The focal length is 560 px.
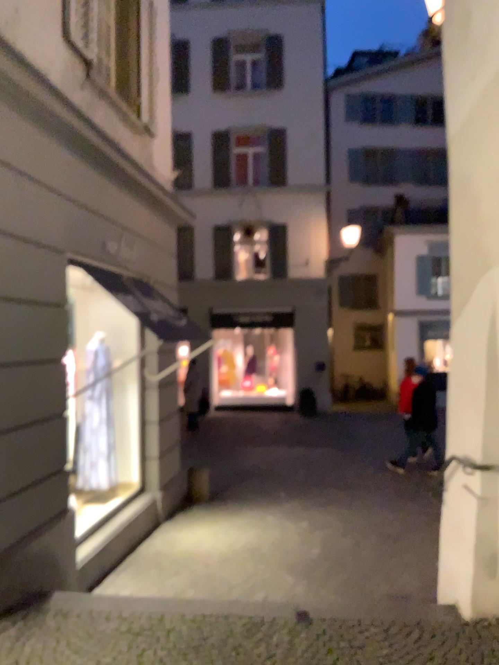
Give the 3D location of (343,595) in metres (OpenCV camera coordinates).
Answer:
(0.75, 2.14, 4.44)

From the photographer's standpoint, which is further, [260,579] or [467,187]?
[260,579]

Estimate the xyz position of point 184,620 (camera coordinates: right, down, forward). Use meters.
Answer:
(-0.37, 1.73, 3.28)

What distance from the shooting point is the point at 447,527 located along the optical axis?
3334 mm

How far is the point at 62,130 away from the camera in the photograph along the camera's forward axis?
13.4ft

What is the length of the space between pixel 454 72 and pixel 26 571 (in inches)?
169

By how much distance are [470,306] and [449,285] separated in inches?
13.6

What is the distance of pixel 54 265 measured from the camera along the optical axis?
4.11 m

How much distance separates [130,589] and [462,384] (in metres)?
3.24

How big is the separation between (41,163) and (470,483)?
3.44 m

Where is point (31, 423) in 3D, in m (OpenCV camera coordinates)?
(-1.44, 0.65, 3.71)

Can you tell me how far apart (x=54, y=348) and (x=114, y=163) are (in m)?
1.88

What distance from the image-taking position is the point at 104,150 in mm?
4754

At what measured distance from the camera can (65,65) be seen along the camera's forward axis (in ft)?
14.8

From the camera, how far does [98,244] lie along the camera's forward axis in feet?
16.0

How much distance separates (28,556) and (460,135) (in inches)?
153

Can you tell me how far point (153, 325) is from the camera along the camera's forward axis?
15.6 ft

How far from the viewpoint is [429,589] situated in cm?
397

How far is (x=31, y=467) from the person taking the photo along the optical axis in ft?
12.2
